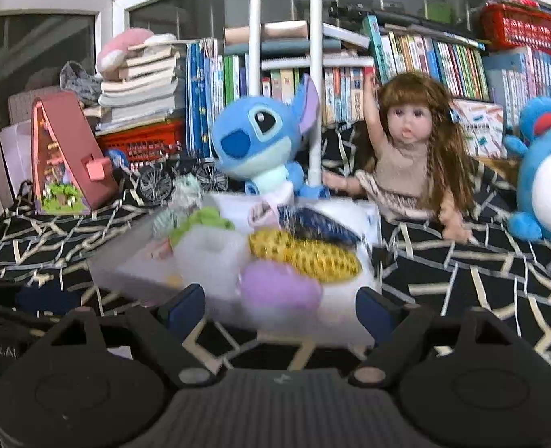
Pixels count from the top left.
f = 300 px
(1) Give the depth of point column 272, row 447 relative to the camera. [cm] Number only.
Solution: 3.8
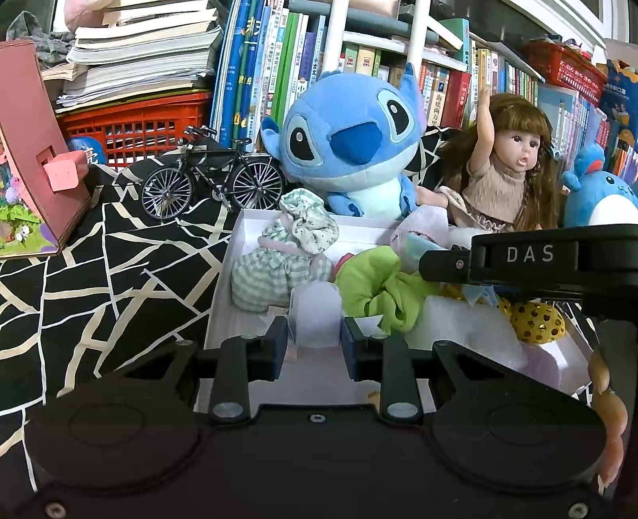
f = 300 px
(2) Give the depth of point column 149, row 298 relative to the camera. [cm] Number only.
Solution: 20.4
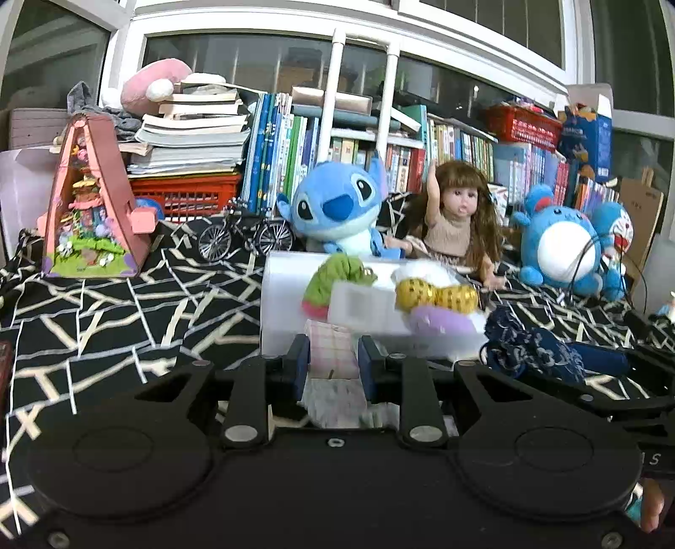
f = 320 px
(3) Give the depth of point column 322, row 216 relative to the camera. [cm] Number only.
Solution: 46.9
